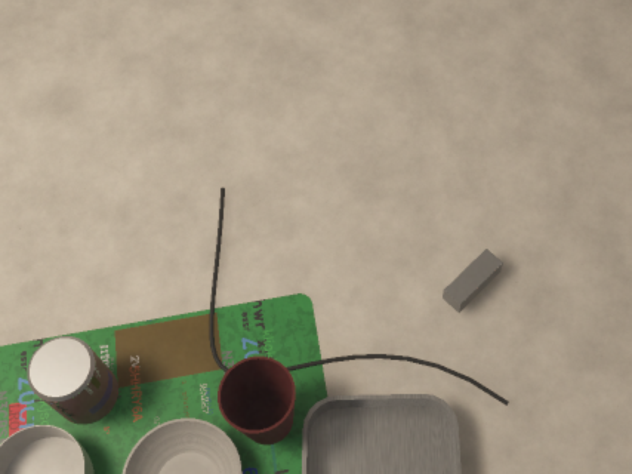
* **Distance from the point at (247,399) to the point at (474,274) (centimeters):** 31.2
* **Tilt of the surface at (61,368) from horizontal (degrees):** 0
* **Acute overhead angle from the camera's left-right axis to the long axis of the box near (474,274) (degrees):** 43
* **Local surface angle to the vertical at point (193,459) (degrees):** 87
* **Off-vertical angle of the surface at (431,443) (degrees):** 90
